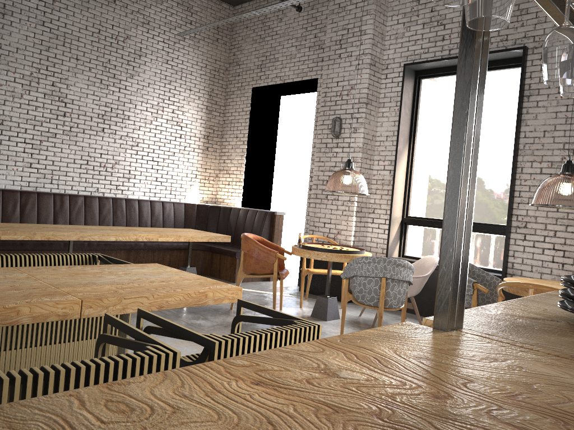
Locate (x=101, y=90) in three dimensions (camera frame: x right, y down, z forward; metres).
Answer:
(-2.93, -1.81, 7.87)

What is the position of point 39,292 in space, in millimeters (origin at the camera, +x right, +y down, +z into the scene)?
(-1206, 428, 2423)

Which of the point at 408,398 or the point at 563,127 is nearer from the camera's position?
the point at 408,398

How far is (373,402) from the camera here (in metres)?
0.69

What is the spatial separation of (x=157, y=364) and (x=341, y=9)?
659 cm

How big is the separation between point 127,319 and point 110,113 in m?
5.72

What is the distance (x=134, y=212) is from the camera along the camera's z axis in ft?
25.8

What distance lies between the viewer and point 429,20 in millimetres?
6656

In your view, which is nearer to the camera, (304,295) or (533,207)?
(533,207)

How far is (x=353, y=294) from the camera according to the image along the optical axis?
463 centimetres

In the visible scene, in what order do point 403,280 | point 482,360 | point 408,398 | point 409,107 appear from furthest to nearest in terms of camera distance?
point 409,107
point 403,280
point 482,360
point 408,398

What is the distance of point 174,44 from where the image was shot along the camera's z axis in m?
8.75

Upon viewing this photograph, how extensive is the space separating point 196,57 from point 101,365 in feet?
26.9

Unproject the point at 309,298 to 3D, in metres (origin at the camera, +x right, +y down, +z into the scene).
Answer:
(0.31, 1.31, 6.97)

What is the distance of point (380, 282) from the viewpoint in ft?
14.4

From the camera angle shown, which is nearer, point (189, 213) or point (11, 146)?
point (11, 146)

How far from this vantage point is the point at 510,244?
18.9 ft

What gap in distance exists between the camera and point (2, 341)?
3200mm

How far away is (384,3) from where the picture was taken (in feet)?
23.1

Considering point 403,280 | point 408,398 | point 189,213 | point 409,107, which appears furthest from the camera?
point 189,213

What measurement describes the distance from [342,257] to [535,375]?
4.50 meters

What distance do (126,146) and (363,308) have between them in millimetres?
4748

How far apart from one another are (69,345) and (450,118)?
17.5 ft
